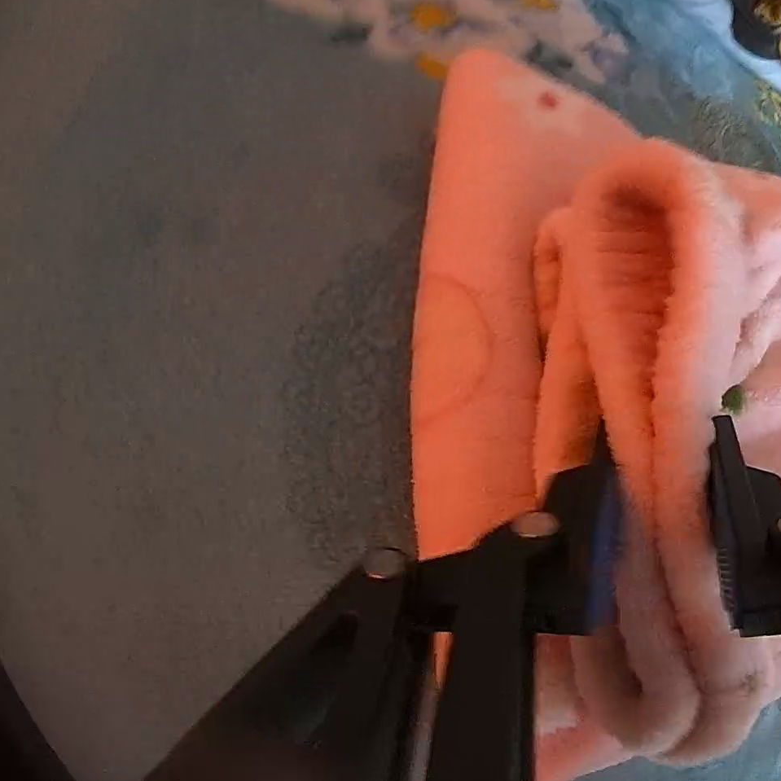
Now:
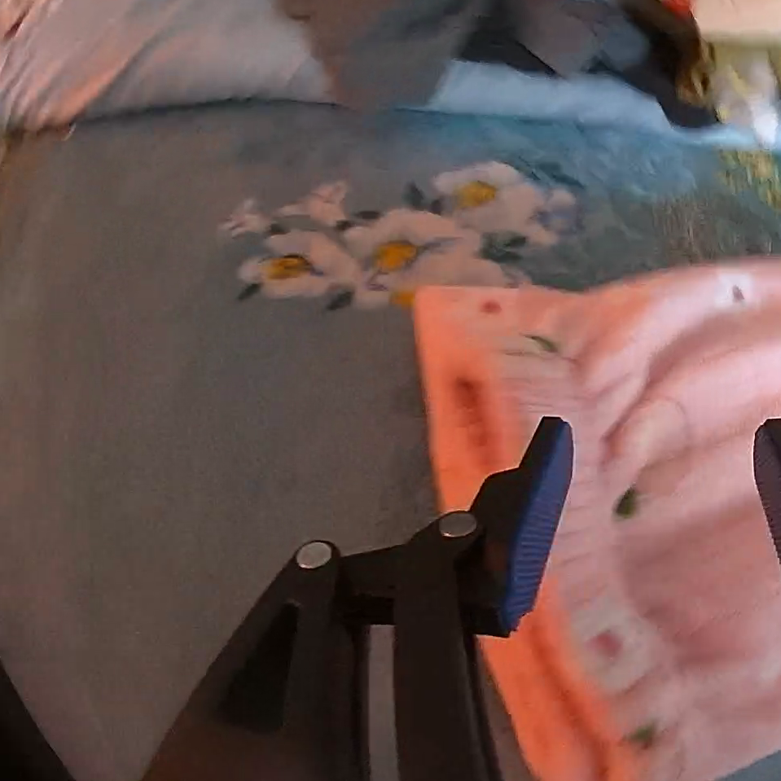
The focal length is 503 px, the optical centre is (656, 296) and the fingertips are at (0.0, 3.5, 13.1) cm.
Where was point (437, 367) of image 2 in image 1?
[467, 149]
